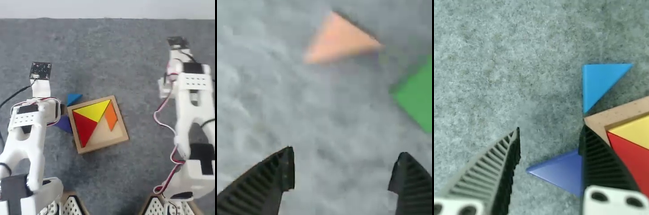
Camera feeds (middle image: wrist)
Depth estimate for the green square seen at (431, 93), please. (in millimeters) Roughly 174 millimetres.
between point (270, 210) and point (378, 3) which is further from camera Point (378, 3).
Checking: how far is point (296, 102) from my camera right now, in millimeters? Roughly 180 millimetres.
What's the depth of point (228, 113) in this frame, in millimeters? Roughly 179 millimetres.
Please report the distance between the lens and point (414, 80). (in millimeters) Roughly 173 millimetres.
